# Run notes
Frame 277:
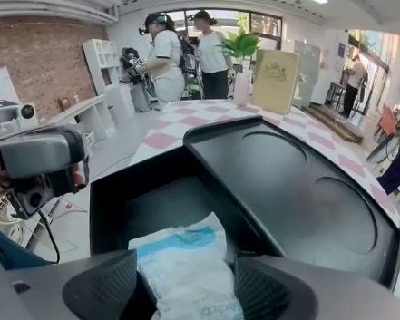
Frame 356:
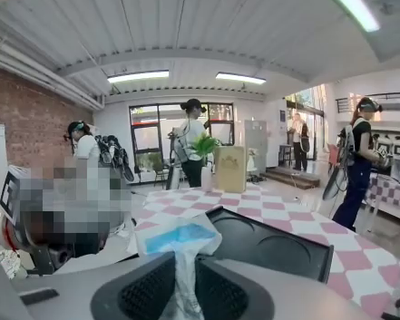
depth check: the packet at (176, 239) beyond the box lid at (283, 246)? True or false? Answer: False
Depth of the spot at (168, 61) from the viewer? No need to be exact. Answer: 9 feet
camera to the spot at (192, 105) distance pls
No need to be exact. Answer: 5 feet
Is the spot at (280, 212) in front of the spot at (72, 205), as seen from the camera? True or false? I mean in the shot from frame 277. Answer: True
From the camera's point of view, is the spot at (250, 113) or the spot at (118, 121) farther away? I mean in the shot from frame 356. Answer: The spot at (250, 113)
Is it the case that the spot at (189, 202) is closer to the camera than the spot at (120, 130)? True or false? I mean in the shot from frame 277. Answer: True
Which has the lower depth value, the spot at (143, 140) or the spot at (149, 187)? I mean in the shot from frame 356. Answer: The spot at (149, 187)
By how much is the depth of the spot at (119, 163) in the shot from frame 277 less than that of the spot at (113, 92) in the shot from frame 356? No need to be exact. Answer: 6 feet
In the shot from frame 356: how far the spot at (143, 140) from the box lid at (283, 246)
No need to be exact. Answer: 15 feet
